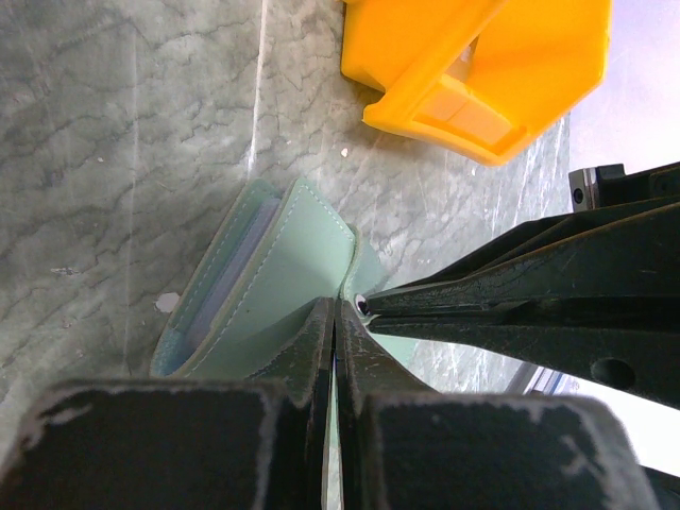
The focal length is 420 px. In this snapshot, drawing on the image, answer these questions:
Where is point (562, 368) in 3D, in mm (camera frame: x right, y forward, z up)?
(62, 114, -31)

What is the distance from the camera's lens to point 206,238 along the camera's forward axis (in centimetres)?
13.7

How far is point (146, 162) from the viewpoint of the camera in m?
0.12

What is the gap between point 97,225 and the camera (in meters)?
0.11

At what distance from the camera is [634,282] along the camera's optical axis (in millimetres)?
98

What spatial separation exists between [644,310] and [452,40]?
0.10 meters

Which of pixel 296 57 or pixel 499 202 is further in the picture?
pixel 499 202

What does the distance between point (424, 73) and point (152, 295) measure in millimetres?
113

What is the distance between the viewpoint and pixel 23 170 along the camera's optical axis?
0.10 metres

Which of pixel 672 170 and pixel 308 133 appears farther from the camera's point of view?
pixel 308 133

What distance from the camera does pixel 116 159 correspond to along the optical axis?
113 millimetres

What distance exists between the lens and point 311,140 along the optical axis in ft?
0.55

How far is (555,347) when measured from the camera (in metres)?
0.11

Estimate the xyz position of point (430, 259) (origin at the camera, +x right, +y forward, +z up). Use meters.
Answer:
(0.055, 0.250, -0.001)

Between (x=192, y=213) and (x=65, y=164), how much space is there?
0.122 ft

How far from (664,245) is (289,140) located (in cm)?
12.1

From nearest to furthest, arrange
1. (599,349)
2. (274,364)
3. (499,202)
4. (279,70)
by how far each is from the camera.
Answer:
1. (274,364)
2. (599,349)
3. (279,70)
4. (499,202)

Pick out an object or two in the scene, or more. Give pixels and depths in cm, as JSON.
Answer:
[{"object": "card holder", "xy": [266, 287], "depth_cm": 12.8}, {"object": "table", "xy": [129, 129], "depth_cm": 11.5}]
